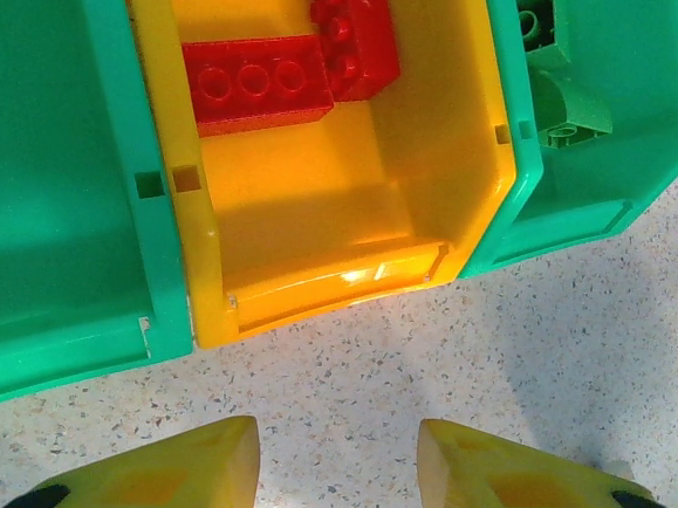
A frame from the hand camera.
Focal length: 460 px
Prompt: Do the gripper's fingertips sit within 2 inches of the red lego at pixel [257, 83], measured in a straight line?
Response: no

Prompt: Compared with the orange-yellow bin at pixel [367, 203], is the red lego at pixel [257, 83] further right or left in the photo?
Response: left

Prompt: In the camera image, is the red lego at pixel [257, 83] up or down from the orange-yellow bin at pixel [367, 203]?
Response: up

